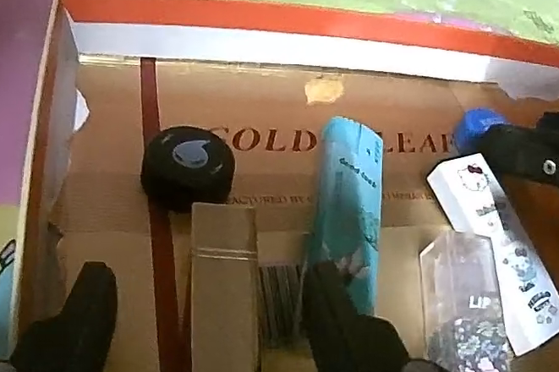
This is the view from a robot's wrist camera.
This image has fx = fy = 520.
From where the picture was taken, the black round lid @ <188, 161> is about 6.4 in away.
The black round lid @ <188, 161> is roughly 1.1 in across.
